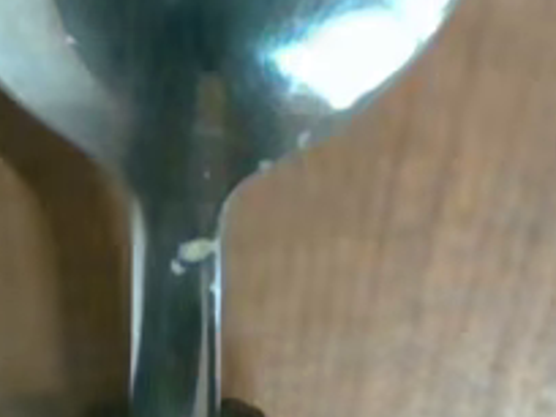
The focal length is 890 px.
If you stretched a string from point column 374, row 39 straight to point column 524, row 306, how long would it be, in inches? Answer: 1.6 inches
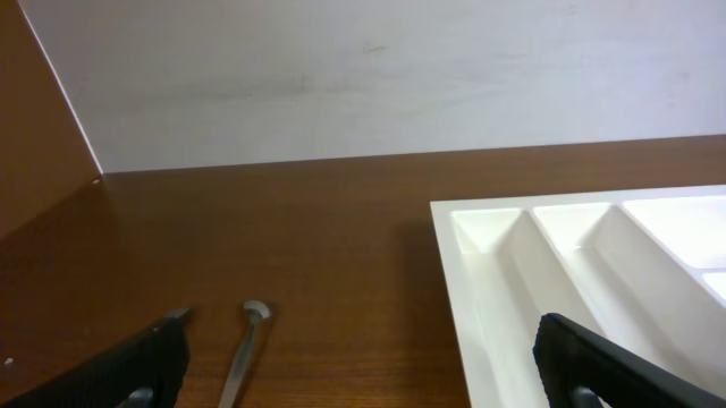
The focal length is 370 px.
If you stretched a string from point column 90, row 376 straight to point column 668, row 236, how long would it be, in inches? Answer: 17.9 inches
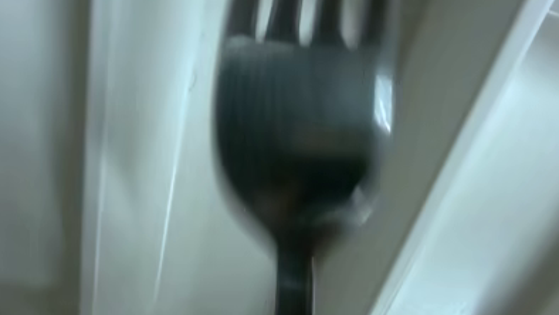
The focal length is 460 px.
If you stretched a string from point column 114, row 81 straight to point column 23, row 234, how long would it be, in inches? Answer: 5.0 inches
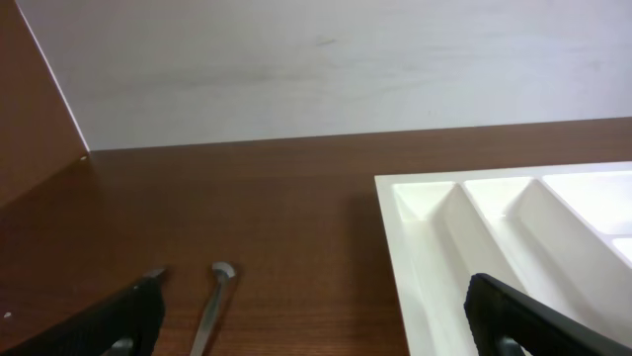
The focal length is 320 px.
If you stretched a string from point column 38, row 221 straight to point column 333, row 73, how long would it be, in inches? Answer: 19.8 inches
